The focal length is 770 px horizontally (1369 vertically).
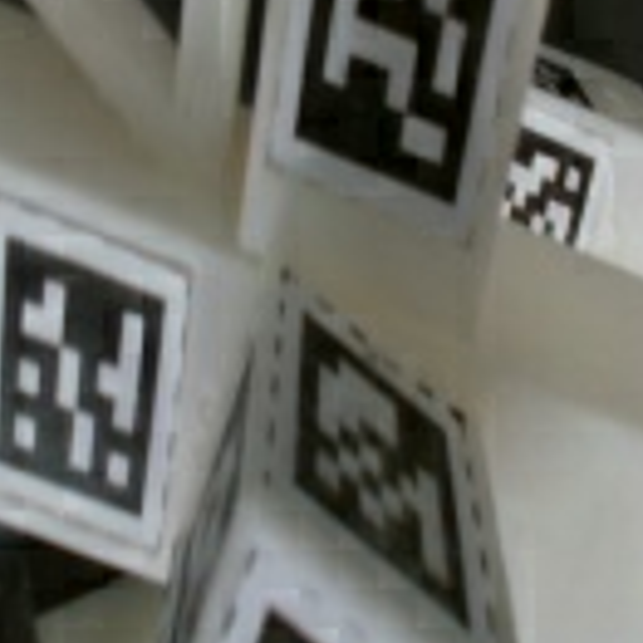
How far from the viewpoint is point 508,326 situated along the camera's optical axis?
104 mm

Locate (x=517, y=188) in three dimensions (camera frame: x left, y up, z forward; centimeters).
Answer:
(-4.3, 1.6, 16.9)

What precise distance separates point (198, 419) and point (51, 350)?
0.019 metres

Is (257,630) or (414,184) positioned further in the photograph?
(414,184)

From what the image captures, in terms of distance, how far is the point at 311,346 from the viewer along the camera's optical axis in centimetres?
8.8

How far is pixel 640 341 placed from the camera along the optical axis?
0.365 feet

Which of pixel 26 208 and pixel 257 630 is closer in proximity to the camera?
pixel 257 630

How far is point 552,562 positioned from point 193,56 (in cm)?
6.0

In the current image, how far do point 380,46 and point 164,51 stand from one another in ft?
0.101

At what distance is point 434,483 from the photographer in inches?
3.43

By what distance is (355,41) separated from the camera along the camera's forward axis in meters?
0.086

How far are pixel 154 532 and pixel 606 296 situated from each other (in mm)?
68

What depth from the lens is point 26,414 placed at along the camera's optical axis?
101 mm

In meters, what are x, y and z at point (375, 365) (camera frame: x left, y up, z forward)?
(-0.006, -0.003, 0.093)

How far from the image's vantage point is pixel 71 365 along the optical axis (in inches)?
3.91

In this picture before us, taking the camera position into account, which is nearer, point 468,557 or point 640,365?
point 468,557

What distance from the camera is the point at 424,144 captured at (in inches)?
3.54

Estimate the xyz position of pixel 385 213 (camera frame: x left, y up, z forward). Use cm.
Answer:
(-0.8, 0.7, 9.3)

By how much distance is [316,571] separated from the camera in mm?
70
